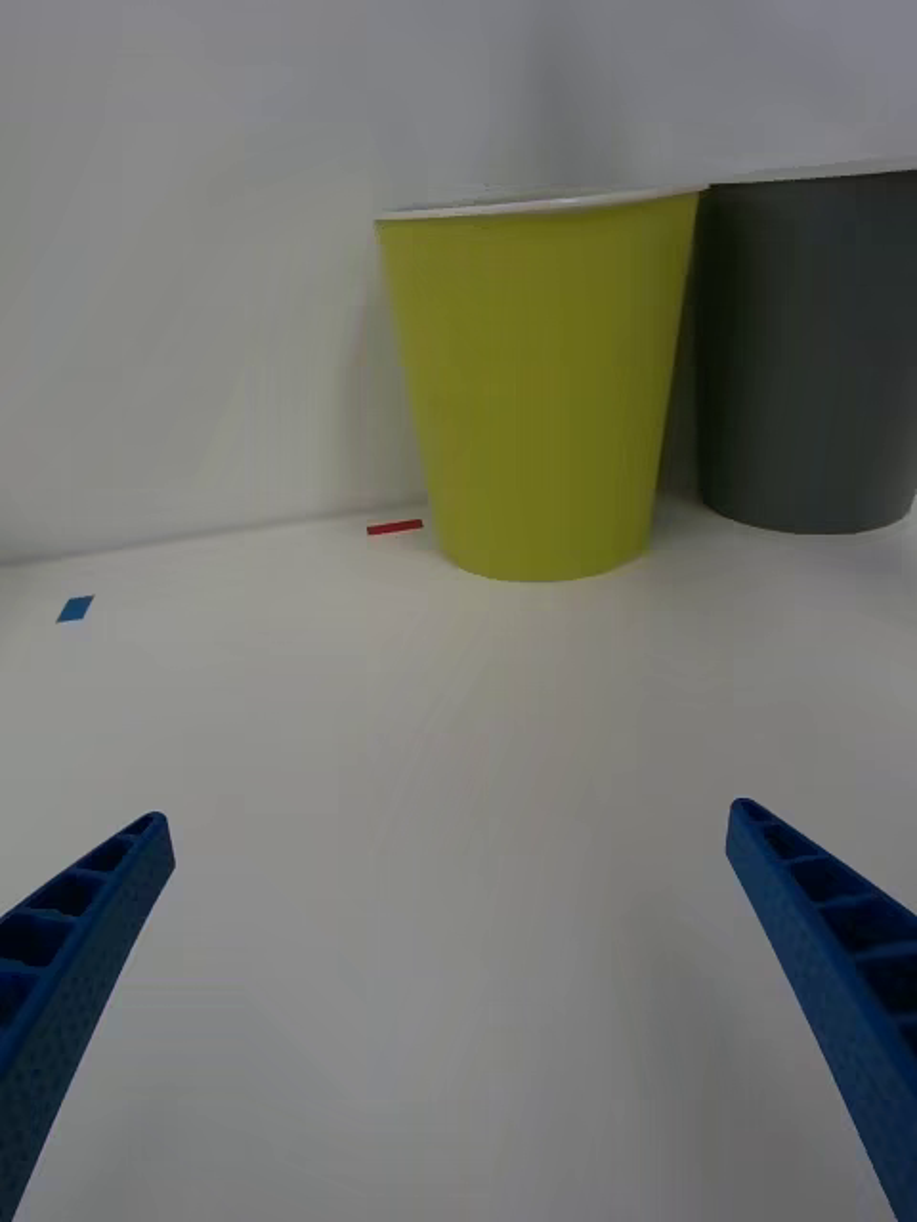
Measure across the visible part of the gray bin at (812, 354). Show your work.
Actual size ~ 23.1 cm
Edge pixels: (804, 180), (804, 533)
Apparent size = 533 - 180 = 353 px
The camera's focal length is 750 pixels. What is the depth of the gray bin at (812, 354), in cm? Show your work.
Depth = focal length * actual size / apparent size = 750 * 23.1 / 353 = 49.1 cm
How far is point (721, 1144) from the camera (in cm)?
20.9
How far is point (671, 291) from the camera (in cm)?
44.0
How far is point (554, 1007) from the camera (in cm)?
24.7
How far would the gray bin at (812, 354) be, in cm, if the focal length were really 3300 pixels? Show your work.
Depth = focal length * actual size / apparent size = 3300 * 23.1 / 353 = 215.9 cm
